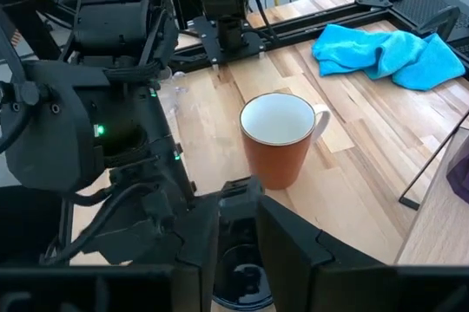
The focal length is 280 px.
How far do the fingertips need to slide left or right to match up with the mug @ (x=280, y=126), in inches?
Right: 2.8 inches
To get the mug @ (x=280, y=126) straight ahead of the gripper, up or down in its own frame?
Down
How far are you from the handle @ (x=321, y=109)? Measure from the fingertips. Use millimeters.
309 millimeters
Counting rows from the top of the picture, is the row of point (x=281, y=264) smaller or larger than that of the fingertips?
Larger
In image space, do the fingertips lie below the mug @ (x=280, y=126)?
Yes
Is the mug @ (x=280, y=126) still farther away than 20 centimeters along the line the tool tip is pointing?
Yes
